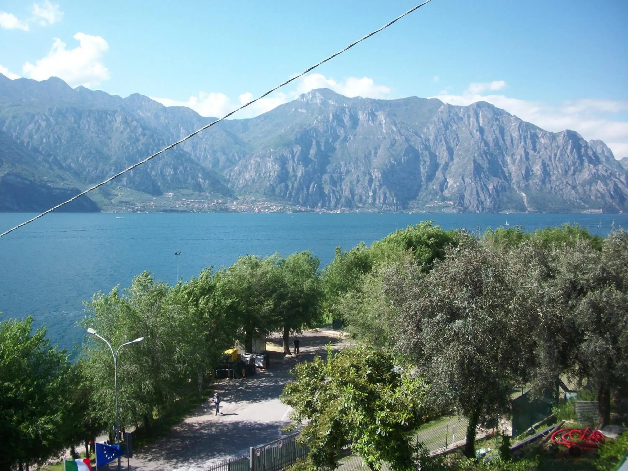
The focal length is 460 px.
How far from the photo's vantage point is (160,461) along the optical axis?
19.4 m

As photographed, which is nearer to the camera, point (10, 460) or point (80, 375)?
point (10, 460)

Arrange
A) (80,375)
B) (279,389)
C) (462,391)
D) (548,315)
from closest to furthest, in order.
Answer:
1. (462,391)
2. (548,315)
3. (80,375)
4. (279,389)

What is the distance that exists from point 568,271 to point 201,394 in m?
21.2

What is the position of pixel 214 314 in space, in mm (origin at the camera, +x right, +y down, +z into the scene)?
(-6399, 5064, 29875)

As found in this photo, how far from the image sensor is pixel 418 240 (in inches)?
1921

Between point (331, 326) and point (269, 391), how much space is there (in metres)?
22.1

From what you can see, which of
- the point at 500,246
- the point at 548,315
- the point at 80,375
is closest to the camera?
the point at 548,315

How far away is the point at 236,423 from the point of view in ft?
74.9

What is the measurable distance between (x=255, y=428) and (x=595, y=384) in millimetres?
14439

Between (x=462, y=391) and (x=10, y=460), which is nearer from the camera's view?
(x=462, y=391)

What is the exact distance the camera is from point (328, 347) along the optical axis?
44.4ft

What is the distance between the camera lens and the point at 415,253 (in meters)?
45.8

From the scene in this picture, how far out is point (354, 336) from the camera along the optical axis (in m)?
29.2

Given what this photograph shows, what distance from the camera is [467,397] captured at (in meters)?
13.1

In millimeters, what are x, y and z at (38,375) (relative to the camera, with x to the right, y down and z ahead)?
(-11200, 5674, 18859)

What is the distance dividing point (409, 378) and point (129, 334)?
15200 mm

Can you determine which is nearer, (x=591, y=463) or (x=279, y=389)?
(x=591, y=463)

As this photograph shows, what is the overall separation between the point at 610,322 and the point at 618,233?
8231 mm

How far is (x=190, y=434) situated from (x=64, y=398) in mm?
6061

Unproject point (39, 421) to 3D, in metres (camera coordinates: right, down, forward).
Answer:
(-9.67, 6.56, 16.34)

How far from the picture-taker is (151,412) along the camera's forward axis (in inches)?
850

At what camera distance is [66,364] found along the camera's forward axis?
21297 mm
